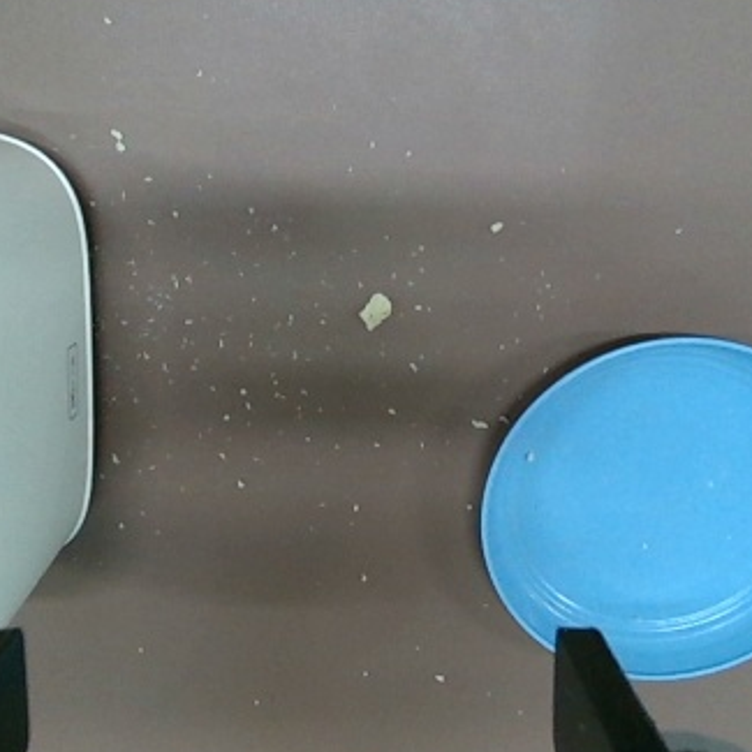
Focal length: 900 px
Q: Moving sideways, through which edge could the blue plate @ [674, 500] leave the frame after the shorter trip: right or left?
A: right
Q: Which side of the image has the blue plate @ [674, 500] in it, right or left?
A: right
